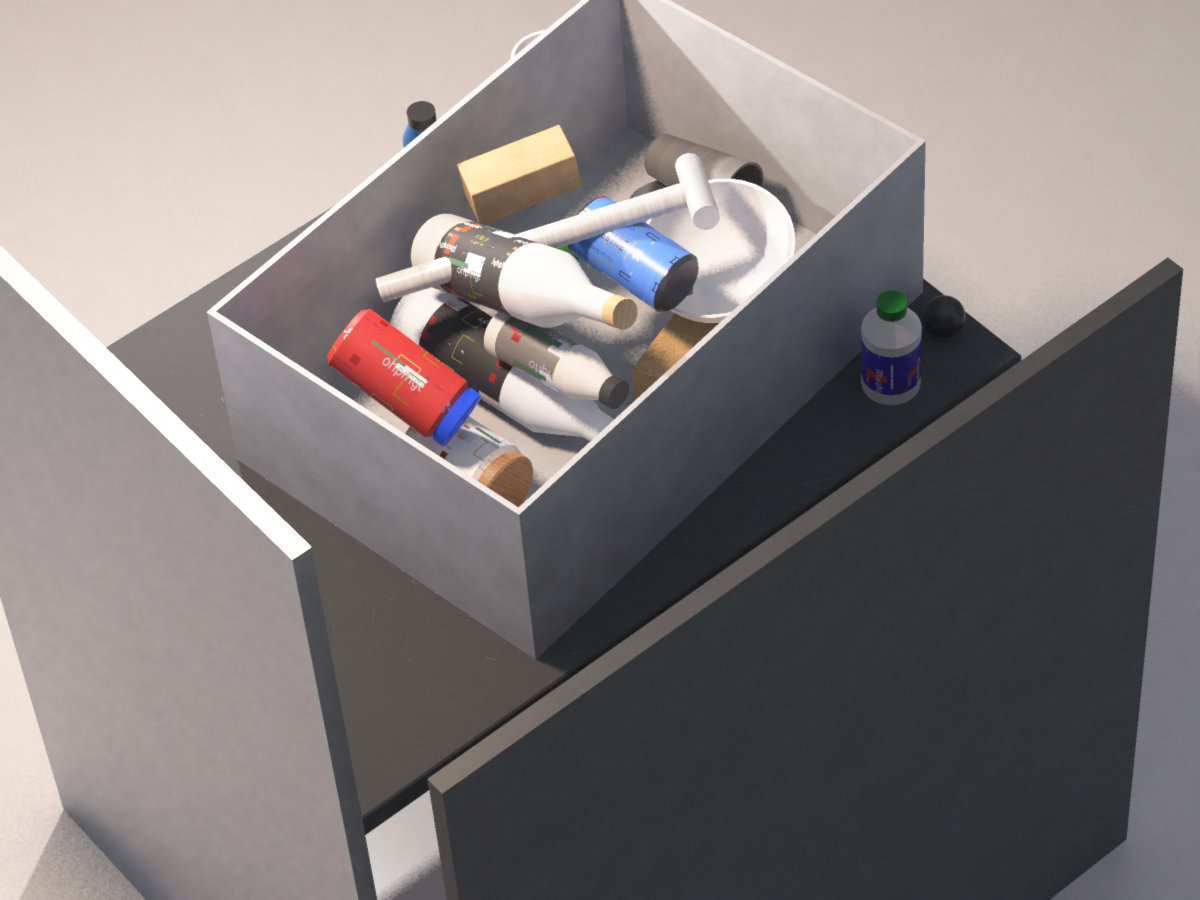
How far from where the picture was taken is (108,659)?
365.6 centimetres

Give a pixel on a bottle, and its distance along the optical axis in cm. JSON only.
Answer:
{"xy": [554, 360], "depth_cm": 350.8}

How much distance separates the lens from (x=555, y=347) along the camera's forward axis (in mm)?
3514

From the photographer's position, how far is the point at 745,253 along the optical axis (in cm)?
365.6

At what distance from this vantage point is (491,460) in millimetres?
3496

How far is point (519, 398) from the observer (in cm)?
357.6

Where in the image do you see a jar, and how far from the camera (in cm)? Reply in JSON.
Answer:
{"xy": [403, 377], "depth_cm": 345.5}

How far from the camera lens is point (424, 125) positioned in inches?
147.47

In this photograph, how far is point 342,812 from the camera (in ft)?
10.795

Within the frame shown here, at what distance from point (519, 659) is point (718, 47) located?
68.2 cm

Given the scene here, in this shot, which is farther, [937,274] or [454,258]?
[937,274]

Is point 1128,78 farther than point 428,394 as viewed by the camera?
Yes

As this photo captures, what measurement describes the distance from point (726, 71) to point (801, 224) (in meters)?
0.190

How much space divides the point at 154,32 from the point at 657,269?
168.4cm

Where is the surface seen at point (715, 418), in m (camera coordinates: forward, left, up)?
(3.490, -0.111, 0.030)

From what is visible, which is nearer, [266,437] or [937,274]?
[266,437]

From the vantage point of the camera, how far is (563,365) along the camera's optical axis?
11.488 ft

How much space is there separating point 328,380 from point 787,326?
1.598 ft

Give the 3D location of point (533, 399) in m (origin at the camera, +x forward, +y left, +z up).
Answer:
(3.568, 0.065, 0.050)
